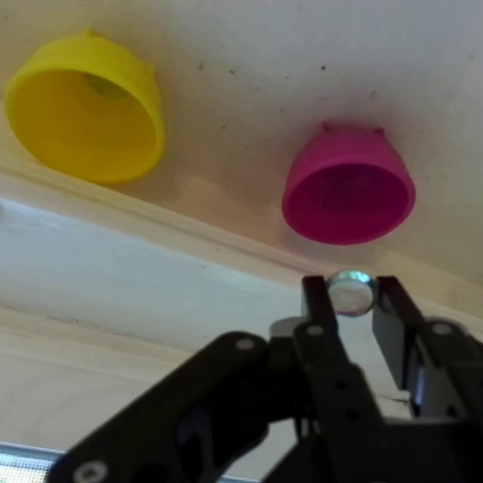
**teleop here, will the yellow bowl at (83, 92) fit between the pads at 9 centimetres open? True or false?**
True.

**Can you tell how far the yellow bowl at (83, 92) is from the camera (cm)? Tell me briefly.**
Along the camera's viewing axis, the yellow bowl at (83, 92) is 20.3 centimetres out.

